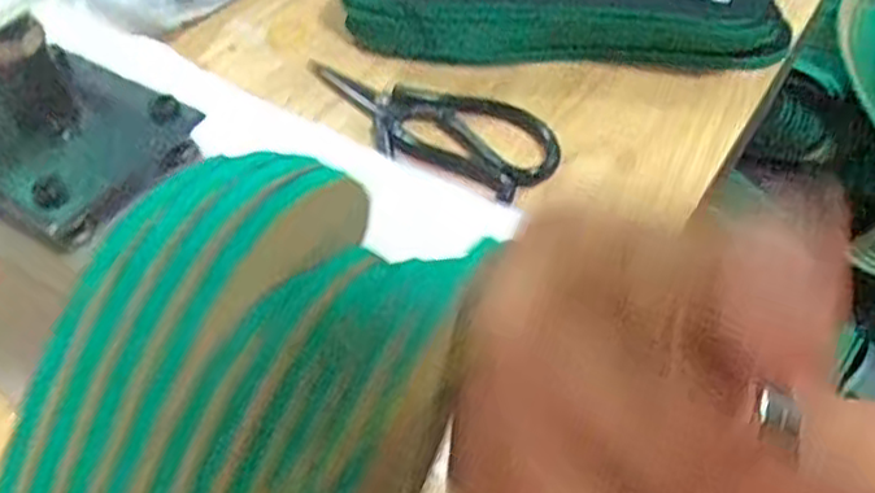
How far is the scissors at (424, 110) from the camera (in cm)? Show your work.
Opposite edges: (310, 68), (558, 166)
True span across the view ≈ 16.2 cm
Apparent span = sqrt((558 - 310)^2 + (166 - 68)^2) = 267 px
Focal length ≈ 850 px
Depth = focal length * true span / apparent span = 850 * 16.2 / 267 = 51.6 cm
